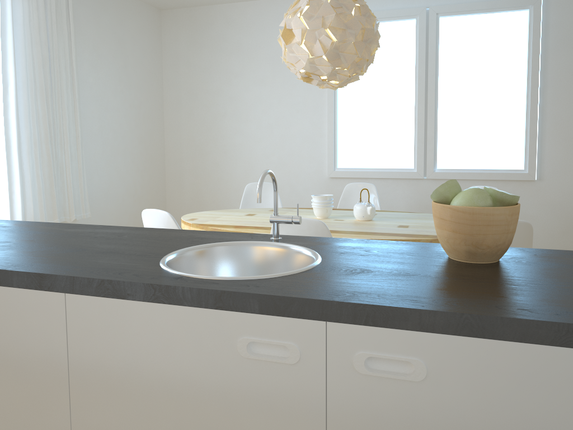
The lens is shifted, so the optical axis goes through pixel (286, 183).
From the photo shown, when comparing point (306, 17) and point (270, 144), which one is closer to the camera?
point (306, 17)

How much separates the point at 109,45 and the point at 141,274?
4.05m

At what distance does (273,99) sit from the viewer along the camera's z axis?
5113 mm

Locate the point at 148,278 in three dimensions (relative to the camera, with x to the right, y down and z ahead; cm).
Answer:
(-30, 21, 107)

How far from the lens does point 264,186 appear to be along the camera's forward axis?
14.3 feet

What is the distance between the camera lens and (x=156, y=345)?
3.42 ft

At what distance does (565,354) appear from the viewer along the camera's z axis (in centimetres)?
80

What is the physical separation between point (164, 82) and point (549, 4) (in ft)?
12.6

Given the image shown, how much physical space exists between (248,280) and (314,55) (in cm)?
212

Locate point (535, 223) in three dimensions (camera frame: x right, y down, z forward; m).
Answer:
(2.23, 0.36, 4.43)

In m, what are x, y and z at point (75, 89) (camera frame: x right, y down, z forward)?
(-1.76, -0.79, 4.12)

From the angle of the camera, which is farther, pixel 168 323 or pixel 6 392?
pixel 6 392

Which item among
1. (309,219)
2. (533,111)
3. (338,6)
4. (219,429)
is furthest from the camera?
(533,111)

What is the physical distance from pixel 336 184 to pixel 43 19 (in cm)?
292

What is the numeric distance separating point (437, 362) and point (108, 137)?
14.1 ft

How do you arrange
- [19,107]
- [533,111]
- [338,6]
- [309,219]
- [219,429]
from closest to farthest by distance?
1. [219,429]
2. [309,219]
3. [338,6]
4. [19,107]
5. [533,111]

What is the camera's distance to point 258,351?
0.99 meters

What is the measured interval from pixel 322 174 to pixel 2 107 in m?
2.85

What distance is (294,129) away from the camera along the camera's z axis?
507 cm

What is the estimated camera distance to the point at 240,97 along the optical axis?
5224 millimetres

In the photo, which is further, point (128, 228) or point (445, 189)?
point (128, 228)

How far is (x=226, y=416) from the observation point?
1.00 m

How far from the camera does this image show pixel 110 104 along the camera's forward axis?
4.65 metres
